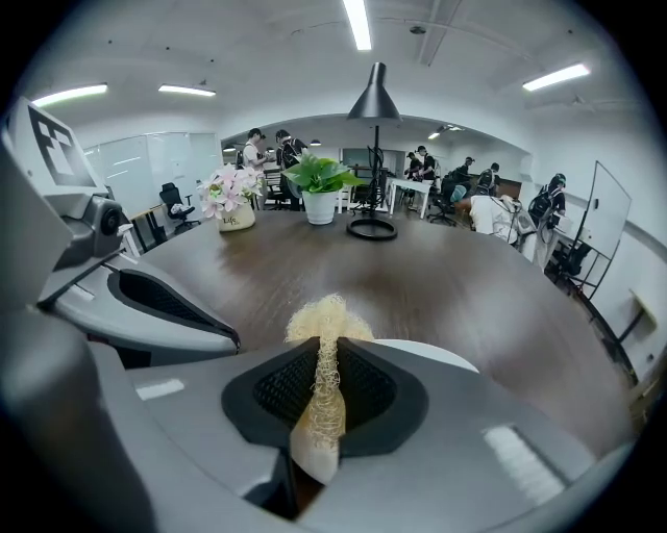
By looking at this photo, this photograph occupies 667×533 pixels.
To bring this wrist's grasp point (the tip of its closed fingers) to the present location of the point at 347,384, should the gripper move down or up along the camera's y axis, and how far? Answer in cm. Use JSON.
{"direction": "down", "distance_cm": 3.1}

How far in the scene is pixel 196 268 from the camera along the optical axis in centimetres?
26.2

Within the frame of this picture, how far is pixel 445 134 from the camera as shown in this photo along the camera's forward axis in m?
2.709

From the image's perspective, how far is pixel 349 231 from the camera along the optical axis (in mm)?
406

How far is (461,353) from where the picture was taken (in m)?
0.128

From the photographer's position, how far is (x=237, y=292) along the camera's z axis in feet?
0.694

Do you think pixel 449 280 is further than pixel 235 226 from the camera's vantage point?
No

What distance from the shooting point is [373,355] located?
0.260 ft

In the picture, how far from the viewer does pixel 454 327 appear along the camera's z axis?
0.518ft

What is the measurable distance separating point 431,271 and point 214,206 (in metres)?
0.518

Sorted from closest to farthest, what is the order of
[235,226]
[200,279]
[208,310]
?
[208,310], [200,279], [235,226]

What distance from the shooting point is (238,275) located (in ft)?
0.810

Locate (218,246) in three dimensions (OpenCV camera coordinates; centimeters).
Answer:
(-28.6, -4.3, 34.7)

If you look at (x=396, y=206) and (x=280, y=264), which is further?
(x=396, y=206)

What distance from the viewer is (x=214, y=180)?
33.3cm

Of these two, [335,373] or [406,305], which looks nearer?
[335,373]

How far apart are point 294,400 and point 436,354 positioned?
0.428 ft

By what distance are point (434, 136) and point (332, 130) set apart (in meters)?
2.472

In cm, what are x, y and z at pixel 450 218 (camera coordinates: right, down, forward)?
(243.3, -93.0, 274.2)

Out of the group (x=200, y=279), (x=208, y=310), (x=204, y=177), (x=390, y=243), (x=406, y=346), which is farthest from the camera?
(x=204, y=177)

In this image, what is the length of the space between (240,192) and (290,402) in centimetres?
45.4

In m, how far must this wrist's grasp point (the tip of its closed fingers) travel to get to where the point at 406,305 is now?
0.138

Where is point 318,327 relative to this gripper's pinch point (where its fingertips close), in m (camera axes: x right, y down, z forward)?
(-0.003, -0.005, 0.006)

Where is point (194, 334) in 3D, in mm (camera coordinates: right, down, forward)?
(-72, 38, 63)

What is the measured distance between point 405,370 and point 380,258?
0.249 metres

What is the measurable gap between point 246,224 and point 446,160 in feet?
15.427

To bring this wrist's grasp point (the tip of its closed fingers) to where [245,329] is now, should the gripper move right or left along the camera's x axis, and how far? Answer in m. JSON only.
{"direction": "left", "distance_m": 0.092}
